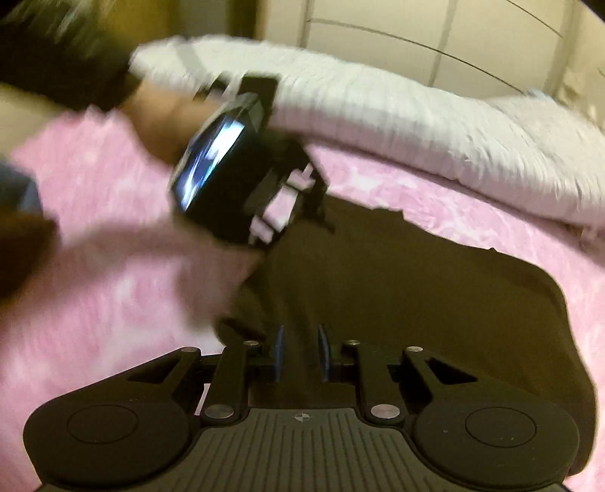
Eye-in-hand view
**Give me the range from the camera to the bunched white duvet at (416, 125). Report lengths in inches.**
Looks like 17.5 in.

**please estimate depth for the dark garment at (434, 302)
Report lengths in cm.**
Maybe 28.4 cm.

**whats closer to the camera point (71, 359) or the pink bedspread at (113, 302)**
Point (71, 359), it seems.

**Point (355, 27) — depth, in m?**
Maybe 1.251 m.

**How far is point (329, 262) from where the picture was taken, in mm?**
Roughly 292 mm.

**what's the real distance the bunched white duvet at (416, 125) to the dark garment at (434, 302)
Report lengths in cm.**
approx 34.3 cm

